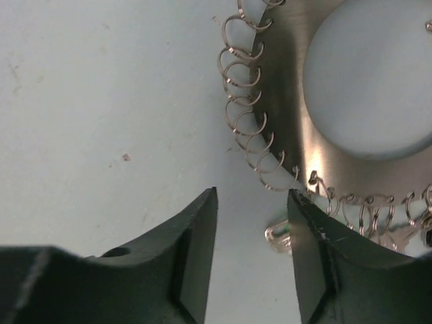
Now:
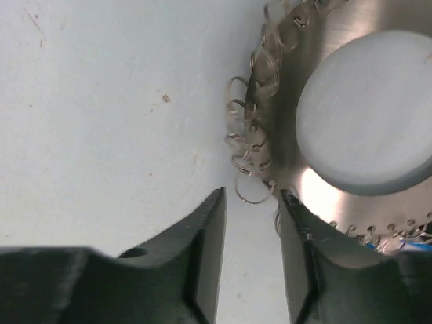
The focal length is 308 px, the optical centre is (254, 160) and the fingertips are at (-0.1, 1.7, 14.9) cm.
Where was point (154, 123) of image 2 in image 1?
[111, 178]
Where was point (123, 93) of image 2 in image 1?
[85, 147]
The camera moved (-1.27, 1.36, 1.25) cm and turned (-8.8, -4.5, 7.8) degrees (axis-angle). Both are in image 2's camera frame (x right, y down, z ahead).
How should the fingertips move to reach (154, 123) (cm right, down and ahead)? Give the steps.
Same point in image 1: (111, 178)
Lens distortion: small
Without the rotation = (111, 178) rotated by (8.8, 4.5, -7.8) degrees = (140, 148)
Shift in y = 148 - 123 = 25 px
Pixels from centre = 148 - 160 = -12 px
Depth = (focal length * move down - pixels from centre * move ahead) / shift = (308 * 1.36 - (-12) * 1.25) / 25 = (418.88 - (-15)) / 25 = 433.88 / 25 = 17.4 cm
Right of the camera = (x - centre x) * depth / focal length = (154 - 254) * 17.4 / 308 = -5.6 cm
Down from the camera = (y - centre y) * depth / focal length = (123 - 160) * 17.4 / 308 = -2.1 cm
Offset = (right, down, depth) - fingertips = (-5.6, -2.1, 17.4) - (-0.1, 1.7, 14.9) = (-5.5, -3.8, 2.5) cm
Between the fingers? no
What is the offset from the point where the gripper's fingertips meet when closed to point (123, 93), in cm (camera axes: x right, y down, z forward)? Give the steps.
Same point in image 1: (85, 147)
Lens distortion: small
Without the rotation = (85, 147) rotated by (8.8, 4.5, -7.8) degrees = (110, 122)
Shift in y = 122 - 93 = 29 px
Pixels from centre = 122 - 160 = -38 px
Depth = (focal length * move down - pixels from centre * move ahead) / shift = (308 * 1.36 - (-38) * 1.25) / 29 = (418.88 - (-47.5)) / 29 = 466.38 / 29 = 16.1 cm
Right of the camera = (x - centre x) * depth / focal length = (123 - 254) * 16.1 / 308 = -6.8 cm
Down from the camera = (y - centre y) * depth / focal length = (93 - 160) * 16.1 / 308 = -3.5 cm
Offset = (right, down, depth) - fingertips = (-6.8, -3.5, 16.1) - (-0.1, 1.7, 14.9) = (-6.7, -5.2, 1.2) cm
Between the fingers? no
